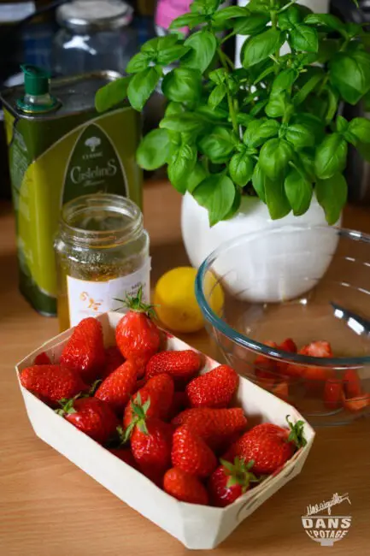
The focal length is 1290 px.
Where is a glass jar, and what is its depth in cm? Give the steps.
Pixel: (100, 257)
Endpoints: (74, 325), (114, 195)
Apparent size = √((114 − 74)² + (325 − 195)²) = 136 px
Real size ≈ 10.1 cm
Depth = focal length × real size ÷ apparent size = 1290 × 10.1 ÷ 136 = 95.8 cm
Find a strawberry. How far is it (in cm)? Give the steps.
Pixel: (268, 446)
Endpoints: (224, 458), (302, 434)
Apparent size = √((302 − 224)² + (458 − 434)²) = 82 px
Real size ≈ 5.3 cm
Depth = focal length × real size ÷ apparent size = 1290 × 5.3 ÷ 82 = 83.4 cm
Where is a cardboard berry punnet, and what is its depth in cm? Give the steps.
Pixel: (144, 489)
Endpoints: (26, 407), (275, 492)
Apparent size = √((275 − 26)² + (492 − 407)²) = 263 px
Real size ≈ 17.0 cm
Depth = focal length × real size ÷ apparent size = 1290 × 17.0 ÷ 263 = 83.4 cm
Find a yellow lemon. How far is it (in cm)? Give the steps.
Pixel: (185, 299)
Endpoints: (155, 309), (221, 287)
Apparent size = √((221 − 155)² + (309 − 287)²) = 70 px
Real size ≈ 5.4 cm
Depth = focal length × real size ÷ apparent size = 1290 × 5.4 ÷ 70 = 99.5 cm
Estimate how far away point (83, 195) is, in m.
1.00
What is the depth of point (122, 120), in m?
1.00
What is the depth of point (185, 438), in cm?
81.9
